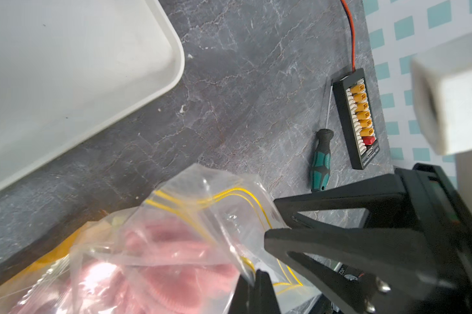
What length does the connector board have? Round it. Spell it out. Fourteen centimetres.
Looking at this photo, is the screwdriver or the ziploc bag @ <129, 299> farther from where the picture was taken? The screwdriver.
